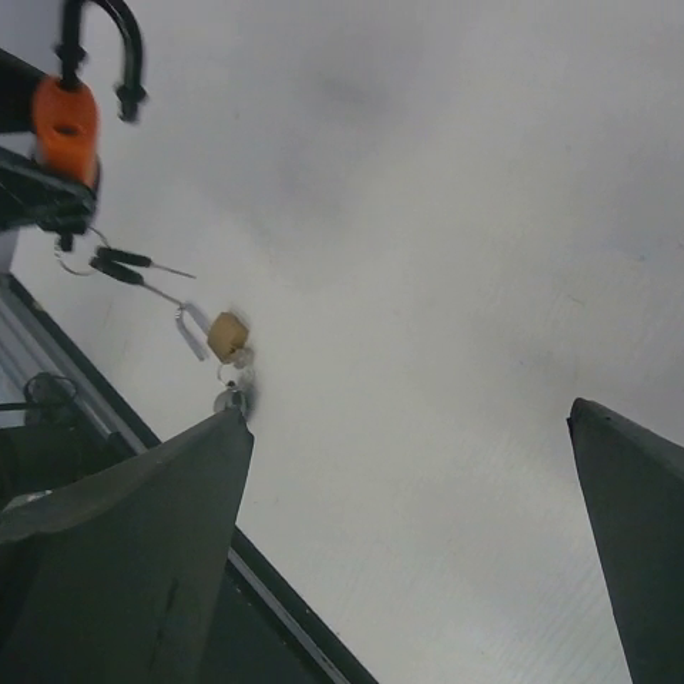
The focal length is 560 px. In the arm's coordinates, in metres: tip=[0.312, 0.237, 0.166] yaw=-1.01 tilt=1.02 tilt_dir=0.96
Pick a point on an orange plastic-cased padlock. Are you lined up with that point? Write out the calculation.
Orange plastic-cased padlock: at (66, 114)
Spot straight below the gripper: (577, 389)
Gap right in the picture ≈ -0.127 m
Gap up in the picture ≈ 0.102 m
Picture right, in the arm's axes = (cos(yaw), sin(yaw)) = (cos(-1.01), sin(-1.01)) = (0.532, -0.847)
Picture up, in the arm's axes = (-sin(yaw), cos(yaw)) = (0.847, 0.532)
Move = gap right × picture right + gap up × picture up = -0.127 × (0.532, -0.847) + 0.102 × (0.847, 0.532) = (0.019, 0.162) m
Target = tip + move = (0.312, 0.237) + (0.019, 0.162) = (0.331, 0.399) m
Distance to move = √(0.019² + 0.162²) = 0.163 m
Lined up (within 0.02 m)? 0.163 ≥ 0.02, so no
